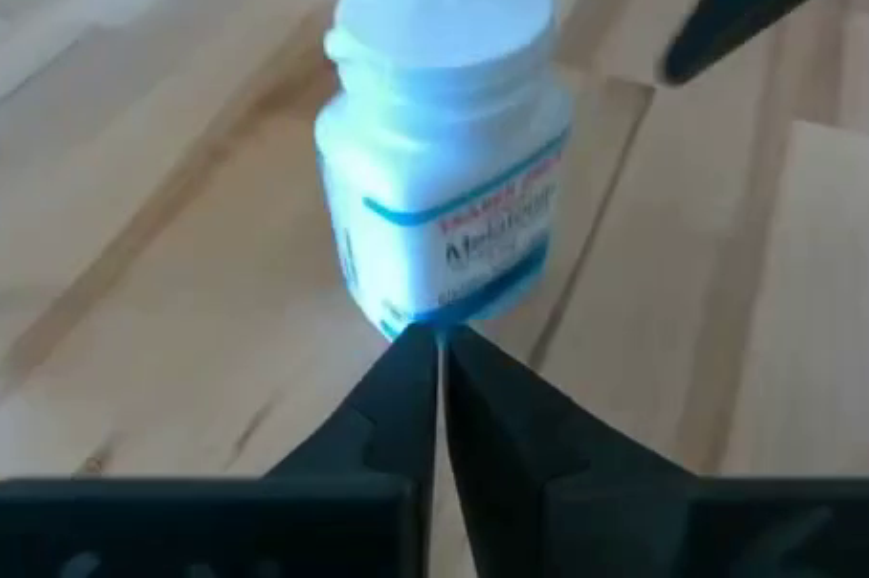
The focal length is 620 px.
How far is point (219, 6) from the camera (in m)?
0.278
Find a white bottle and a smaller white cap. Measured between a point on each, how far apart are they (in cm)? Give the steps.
White bottle: pixel (446, 119), depth: about 10.6 cm
Smaller white cap: pixel (443, 18), depth: about 10.7 cm
Offset across the image: about 1.8 cm
Depth offset = 10.7 - 10.6 = 0.1 cm
Distance = sqrt(offset across the image^2 + depth offset^2) = sqrt(1.8^2 + 0.1^2) = 1.8 cm
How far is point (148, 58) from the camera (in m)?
0.256
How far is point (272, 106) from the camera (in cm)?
22.9
